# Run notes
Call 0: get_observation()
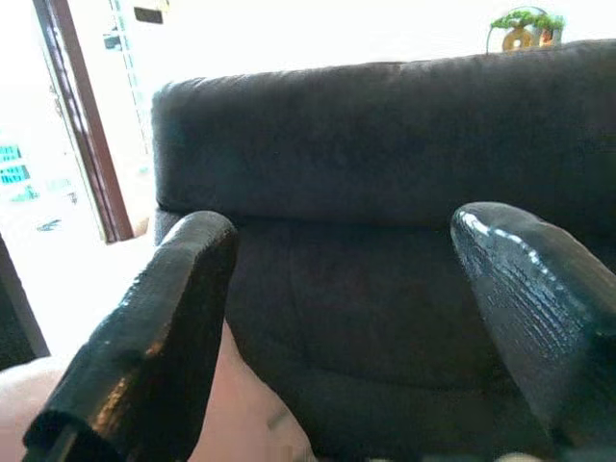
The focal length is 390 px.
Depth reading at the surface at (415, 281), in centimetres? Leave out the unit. 45.7
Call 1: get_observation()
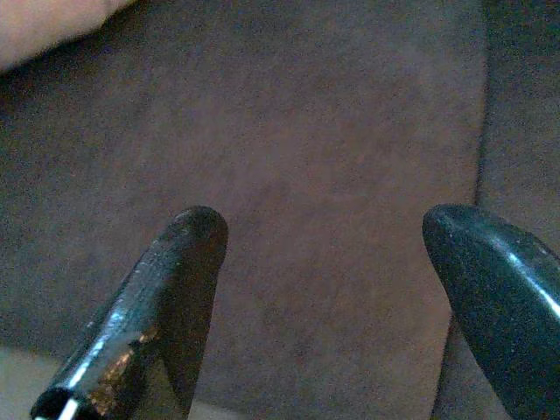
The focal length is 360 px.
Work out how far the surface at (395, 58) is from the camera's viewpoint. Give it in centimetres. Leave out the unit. 29.2
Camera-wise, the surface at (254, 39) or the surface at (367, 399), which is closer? surface at (367, 399)
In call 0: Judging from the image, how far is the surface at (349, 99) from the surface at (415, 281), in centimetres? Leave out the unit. 22.7
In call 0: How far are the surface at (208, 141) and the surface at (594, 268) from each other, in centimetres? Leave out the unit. 52.4
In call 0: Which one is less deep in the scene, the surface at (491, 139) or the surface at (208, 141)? surface at (491, 139)
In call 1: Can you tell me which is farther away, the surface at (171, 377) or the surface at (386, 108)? surface at (386, 108)
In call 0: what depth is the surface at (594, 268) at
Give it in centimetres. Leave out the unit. 6.2
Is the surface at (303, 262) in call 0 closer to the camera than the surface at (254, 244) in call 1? no
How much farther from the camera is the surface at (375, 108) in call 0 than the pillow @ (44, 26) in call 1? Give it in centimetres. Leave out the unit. 20.9
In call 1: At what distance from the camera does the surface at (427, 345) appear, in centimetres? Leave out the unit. 22.7
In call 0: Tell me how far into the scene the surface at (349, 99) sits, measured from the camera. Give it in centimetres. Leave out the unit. 45.9
